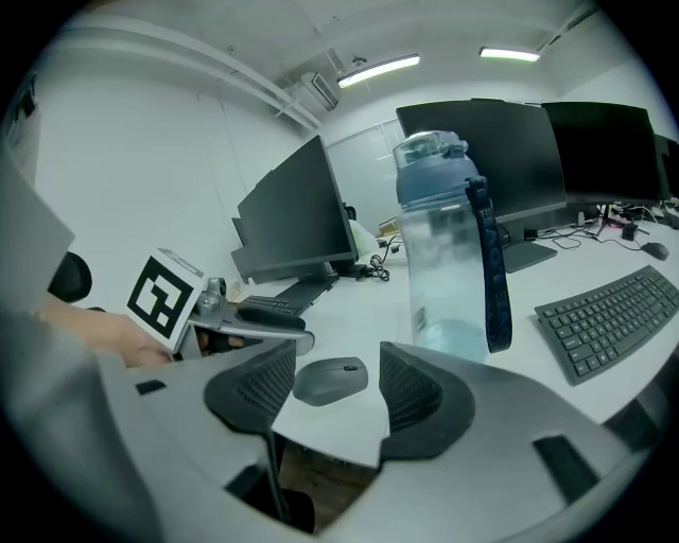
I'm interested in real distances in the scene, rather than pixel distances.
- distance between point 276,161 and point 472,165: 2451mm
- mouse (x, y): 330,381
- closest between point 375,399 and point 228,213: point 375,399
